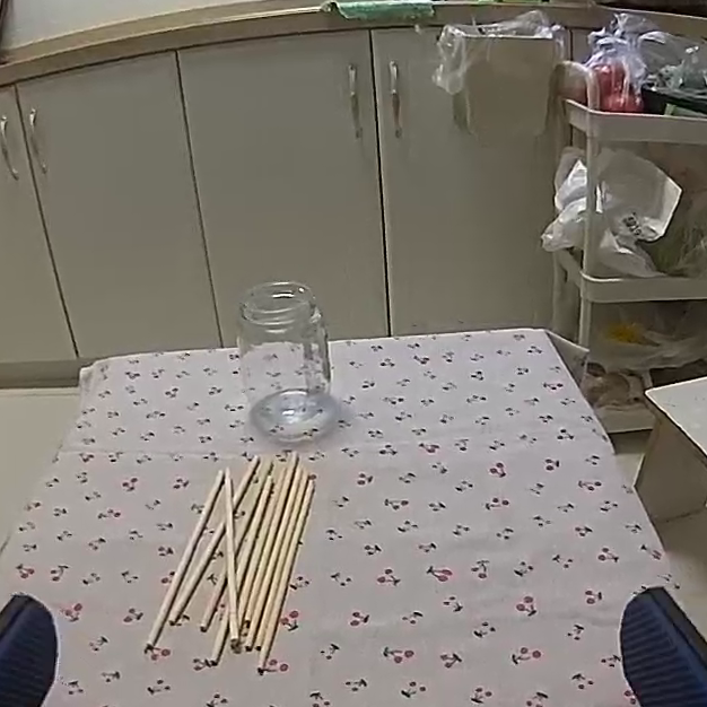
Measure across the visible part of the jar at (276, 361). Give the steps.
Actual span ~ 8.2 cm
Opposite edges: (240, 365), (329, 356)
Span in pixels = sqrt((329 - 240)**2 + (365 - 356)**2) = 89 px
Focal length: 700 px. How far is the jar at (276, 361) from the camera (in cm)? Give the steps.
Distance = focal length * actual span / span in pixels = 700 * 8.2 / 89 = 64.5 cm
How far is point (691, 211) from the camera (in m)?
1.036
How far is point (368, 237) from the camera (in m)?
1.384
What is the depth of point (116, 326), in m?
1.555
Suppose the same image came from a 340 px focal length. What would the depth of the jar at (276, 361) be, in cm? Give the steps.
Distance = focal length * actual span / span in pixels = 340 * 8.2 / 89 = 31.3 cm
